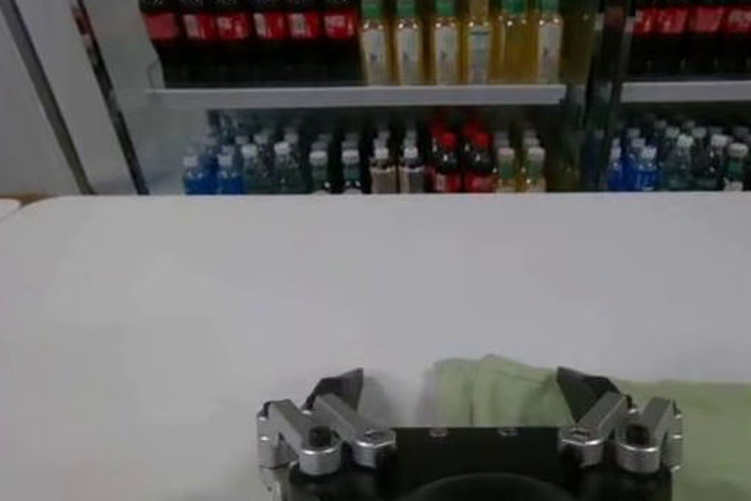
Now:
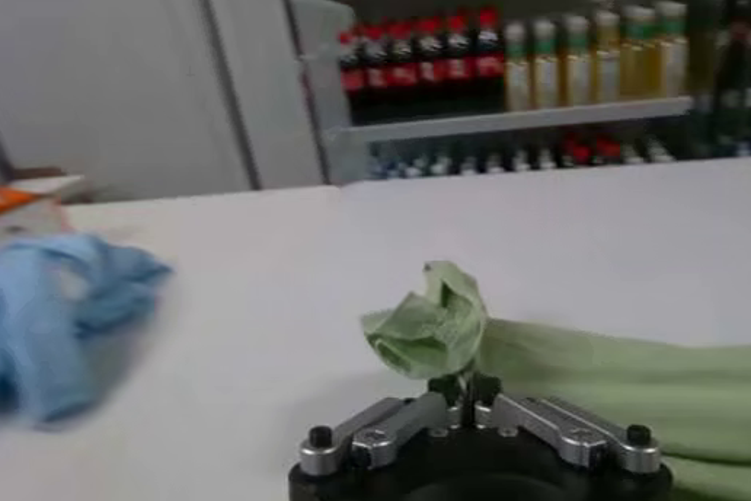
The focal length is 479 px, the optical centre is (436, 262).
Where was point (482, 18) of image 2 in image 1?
out of view
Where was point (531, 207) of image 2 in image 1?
[299, 268]
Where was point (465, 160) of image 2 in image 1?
[317, 139]
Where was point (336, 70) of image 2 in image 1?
[139, 11]
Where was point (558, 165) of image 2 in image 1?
[423, 151]
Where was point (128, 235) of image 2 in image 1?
out of view
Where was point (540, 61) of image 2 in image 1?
[401, 27]
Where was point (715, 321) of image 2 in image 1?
out of view
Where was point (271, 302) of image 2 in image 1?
out of view
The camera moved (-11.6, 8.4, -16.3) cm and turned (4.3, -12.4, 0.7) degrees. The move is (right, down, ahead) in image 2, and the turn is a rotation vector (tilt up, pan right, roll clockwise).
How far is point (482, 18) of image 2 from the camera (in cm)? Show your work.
In image 1: out of view, so can't triangulate
Depth ≈ 115.0 cm
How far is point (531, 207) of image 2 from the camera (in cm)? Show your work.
In image 1: (299, 268)
Lens distortion: small
Corrected for the turn = (299, 268) rotated by (-4.3, 12.4, -0.7) degrees = (406, 304)
Disparity in x = 406 - 531 = -125 px
Pixels from centre = 406 - 436 = -30 px
Depth = (focal length · move right - pixels from centre · move ahead) / disparity = (479 · (-11.6) - (-30) · (-16.3)) / (-125) = (-5556.4 - 489) / (-125) = -6045.4 / (-125) = 48.4 cm
